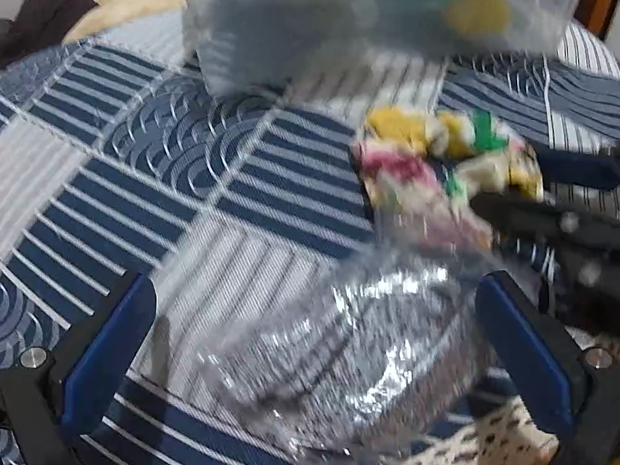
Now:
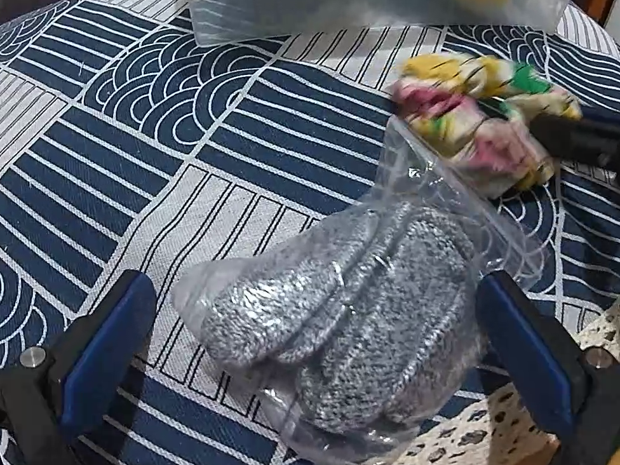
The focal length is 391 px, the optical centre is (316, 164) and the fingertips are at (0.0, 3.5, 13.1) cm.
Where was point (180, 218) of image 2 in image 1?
[200, 265]
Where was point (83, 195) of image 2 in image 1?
[108, 244]
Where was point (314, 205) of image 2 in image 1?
[321, 250]
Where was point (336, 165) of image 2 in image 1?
[343, 210]
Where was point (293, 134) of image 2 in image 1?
[301, 183]
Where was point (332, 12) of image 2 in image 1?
[335, 51]
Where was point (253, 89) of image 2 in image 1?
[262, 136]
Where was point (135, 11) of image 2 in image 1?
[145, 55]
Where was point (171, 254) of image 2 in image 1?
[192, 299]
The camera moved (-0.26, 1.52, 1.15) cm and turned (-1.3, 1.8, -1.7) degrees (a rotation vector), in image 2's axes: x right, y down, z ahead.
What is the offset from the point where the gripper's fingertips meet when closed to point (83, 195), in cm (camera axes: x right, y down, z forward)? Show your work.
Same point in image 1: (108, 244)
Lens distortion: too large to triangulate
Estimated depth ≈ 12.8 cm
Right of the camera ≈ -8.8 cm
Down from the camera ≈ 1.1 cm
From the fingertips = (right, down, depth) − fingertips = (-8.8, 1.1, 12.8) − (0.0, 3.5, 13.1) = (-8.8, -2.4, -0.3) cm
If I closed now, would that point be between the fingertips? no
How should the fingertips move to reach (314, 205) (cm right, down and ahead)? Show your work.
Same point in image 1: (321, 250)
Lens distortion: small
With the camera's turn undone = (321, 250) rotated by (1.3, -1.8, 1.7) degrees = (306, 241)
Parallax in y = 241 − 205 = 36 px
Pixels from centre = 241 − 164 = 77 px
Depth = (focal length × move down − pixels from centre × move ahead) ÷ parallax = (391 × 1.52 − 77 × 1.15) ÷ 36 = (594.32 − 88.55) ÷ 36 = 505.77 ÷ 36 = 14.0 cm
Right of the camera = (x − centre x) × depth ÷ focal length = (314 − 316) × 14.0 ÷ 391 = -0.1 cm
Down from the camera = (y − centre y) × depth ÷ focal length = (205 − 164) × 14.0 ÷ 391 = 1.5 cm
From the fingertips = (right, down, depth) − fingertips = (-0.1, 1.5, 14.0) − (0.0, 3.5, 13.1) = (-0.1, -2.0, 0.9) cm
If I closed now, would that point be between the fingertips? no
